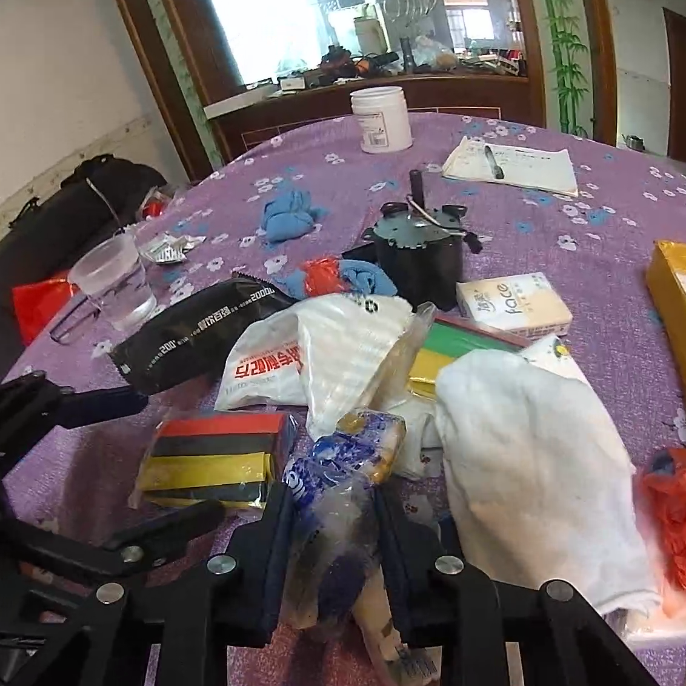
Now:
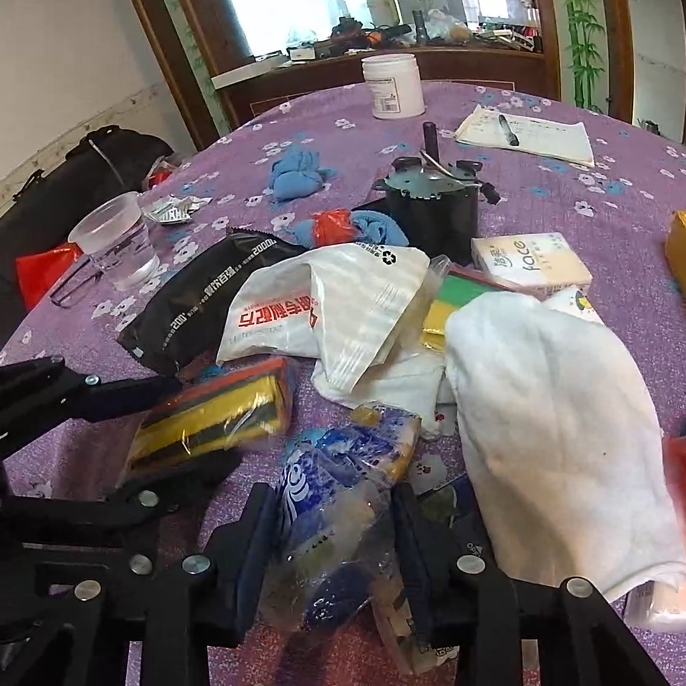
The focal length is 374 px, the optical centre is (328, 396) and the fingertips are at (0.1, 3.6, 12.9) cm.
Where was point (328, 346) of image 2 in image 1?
[315, 392]
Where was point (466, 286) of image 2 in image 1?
[451, 333]
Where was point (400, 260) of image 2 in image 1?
[382, 308]
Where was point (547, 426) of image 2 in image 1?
[526, 474]
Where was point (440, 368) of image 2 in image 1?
[425, 414]
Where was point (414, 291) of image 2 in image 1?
[396, 337]
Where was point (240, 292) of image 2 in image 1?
[237, 344]
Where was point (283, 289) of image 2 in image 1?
[276, 340]
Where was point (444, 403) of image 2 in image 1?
[430, 447]
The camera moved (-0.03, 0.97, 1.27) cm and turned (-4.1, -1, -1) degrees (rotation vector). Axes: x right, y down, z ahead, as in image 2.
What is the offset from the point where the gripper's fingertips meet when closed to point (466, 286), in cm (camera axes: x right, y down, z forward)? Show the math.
Same point in image 1: (451, 333)
Lens distortion: too large to triangulate
Depth by eye ≈ 17.2 cm
Right of the camera ≈ 6.9 cm
Down from the camera ≈ -5.5 cm
From the fingertips = (right, down, depth) - fingertips = (6.9, -5.5, 17.2) - (0.1, 3.6, 12.9) = (6.8, -9.1, 4.3) cm
Between the fingers? no
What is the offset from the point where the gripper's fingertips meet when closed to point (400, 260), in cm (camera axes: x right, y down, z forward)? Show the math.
Same point in image 1: (382, 308)
Lens distortion: too large to triangulate
Depth by eye ≈ 14.6 cm
Right of the camera ≈ 3.0 cm
Down from the camera ≈ -5.6 cm
From the fingertips = (right, down, depth) - fingertips = (3.0, -5.6, 14.6) - (0.1, 3.6, 12.9) = (2.9, -9.2, 1.7) cm
Between the fingers? no
